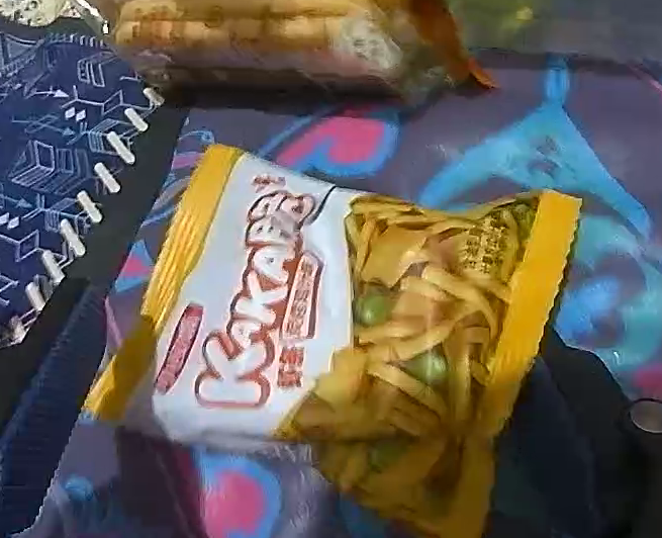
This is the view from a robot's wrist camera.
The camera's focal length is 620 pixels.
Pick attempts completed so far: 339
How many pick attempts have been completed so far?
339 pick attempts
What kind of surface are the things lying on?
A purple, blue and pink patterned surface
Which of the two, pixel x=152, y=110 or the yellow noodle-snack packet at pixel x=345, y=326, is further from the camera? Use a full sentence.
In terms of distance to the camera, between pixel x=152, y=110 and the yellow noodle-snack packet at pixel x=345, y=326 the larger belongs to pixel x=152, y=110.
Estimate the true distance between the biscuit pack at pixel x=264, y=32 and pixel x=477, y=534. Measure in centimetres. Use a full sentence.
The distance from the biscuit pack at pixel x=264, y=32 to pixel x=477, y=534 is 9.8 centimeters.
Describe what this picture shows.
A yellow and white Kakaba snack packet lies on a colourful patterned surface, with a dark blue patterned item with a row of white bars along its edge to the left and another clear package behind it.
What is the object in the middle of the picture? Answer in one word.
Packet
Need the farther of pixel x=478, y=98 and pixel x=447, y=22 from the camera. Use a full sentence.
In terms of distance to the camera, between pixel x=478, y=98 and pixel x=447, y=22 the larger belongs to pixel x=478, y=98.
